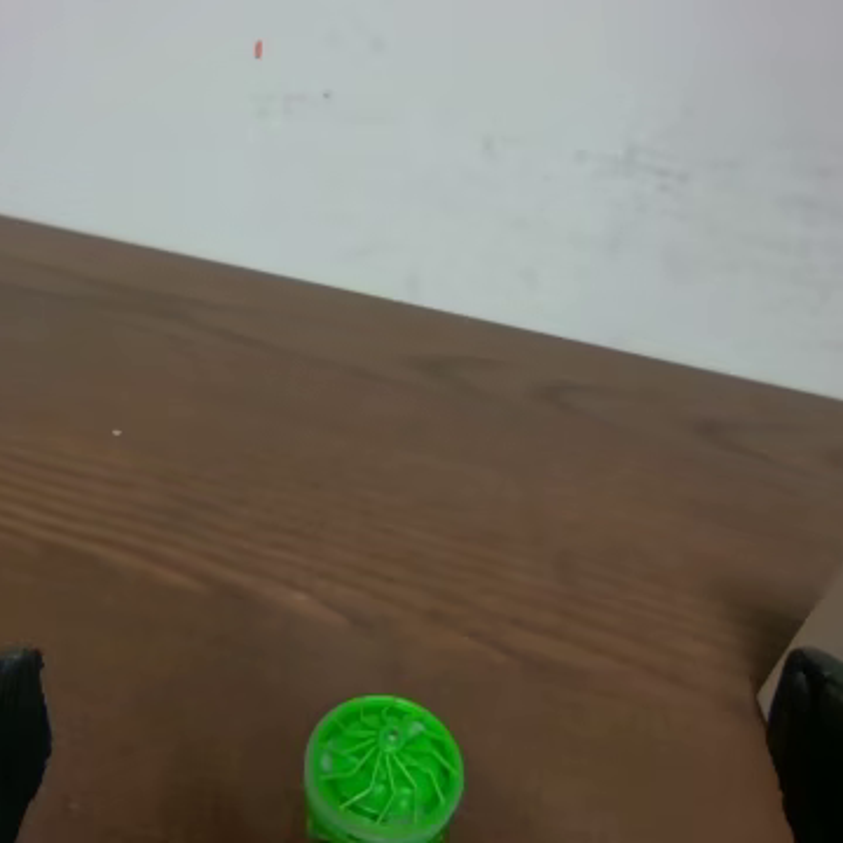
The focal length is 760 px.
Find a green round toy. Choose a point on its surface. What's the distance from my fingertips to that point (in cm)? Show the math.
Where the fingertips would meet: pixel (392, 692), depth ≈ 9.5 cm
Green round toy: pixel (385, 773), depth ≈ 23.9 cm
Ahead = object depth - fingertip depth = 23.9 - 9.5 = 14.4 cm
Right of the fingertips ≈ -0.4 cm
Down from the fingertips ≈ 7.7 cm
Straight-line distance = sqrt(ahead^2 + right^2 + down^2) = sqrt(14.4^2 + (-0.4)^2 + 7.7^2) = 16.3 cm
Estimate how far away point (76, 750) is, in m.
0.255
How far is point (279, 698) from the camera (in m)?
0.287
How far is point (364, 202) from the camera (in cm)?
57.9
